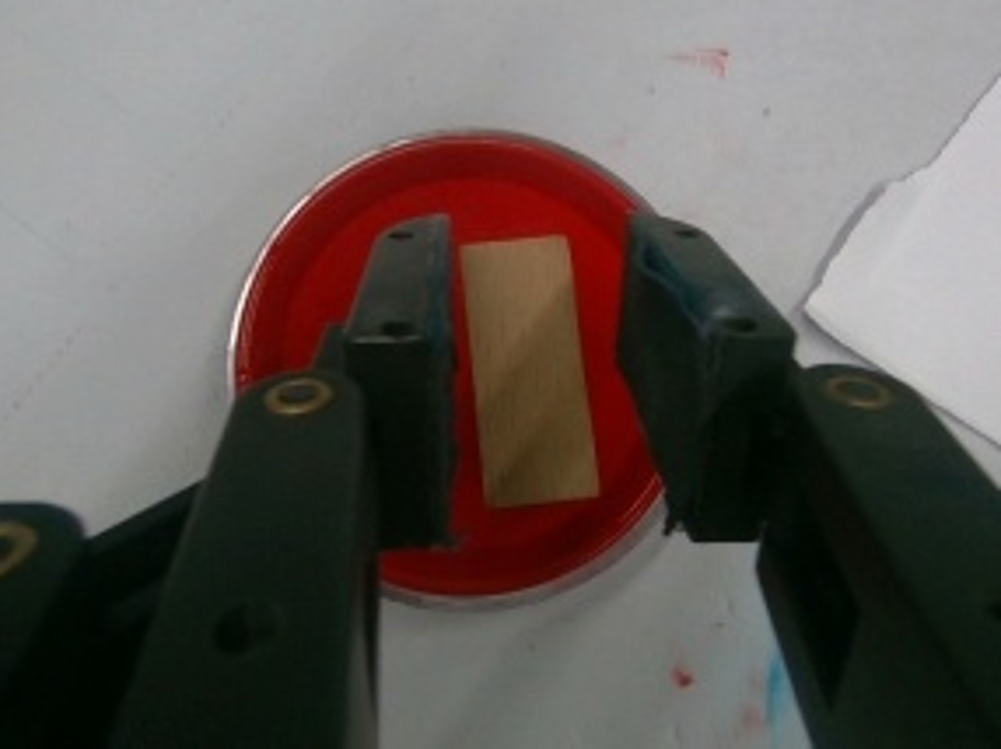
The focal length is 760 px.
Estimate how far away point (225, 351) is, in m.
0.140
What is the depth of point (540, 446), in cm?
9.1
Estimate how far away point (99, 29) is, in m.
0.151
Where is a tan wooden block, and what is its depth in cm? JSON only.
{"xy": [530, 369], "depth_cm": 9.2}
